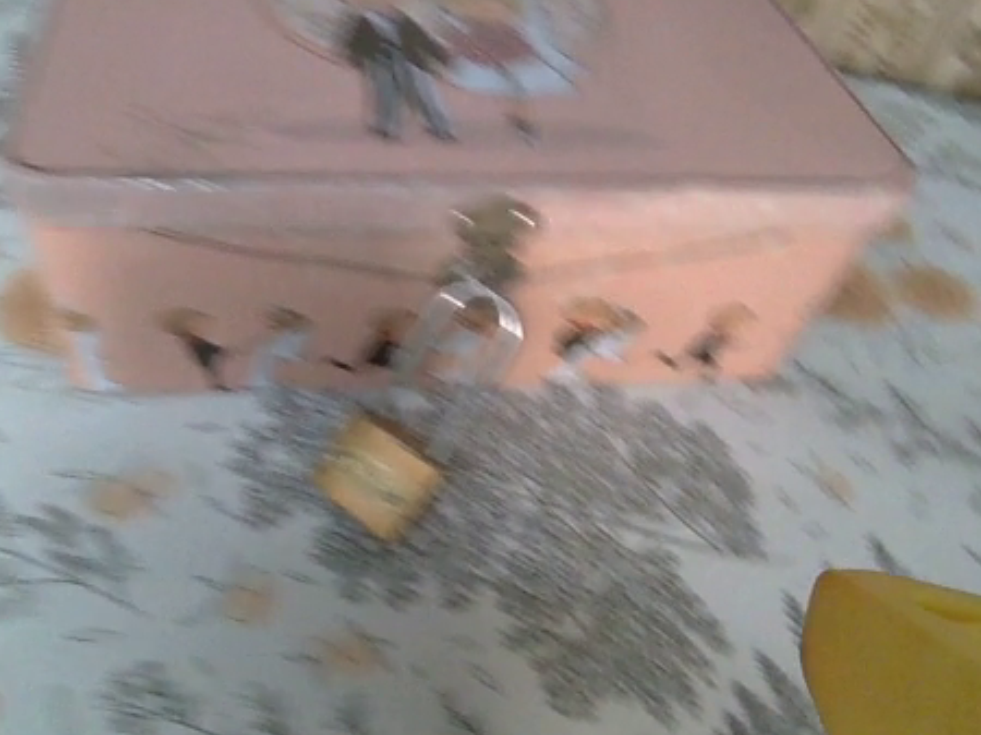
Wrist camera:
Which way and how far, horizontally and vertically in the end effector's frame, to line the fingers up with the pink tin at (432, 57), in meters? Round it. 0.02 m to the right, 0.03 m up
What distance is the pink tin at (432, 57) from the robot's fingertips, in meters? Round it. approx. 0.19 m
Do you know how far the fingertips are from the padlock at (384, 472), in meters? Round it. approx. 0.13 m
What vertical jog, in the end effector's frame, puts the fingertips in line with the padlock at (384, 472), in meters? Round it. 0.07 m down
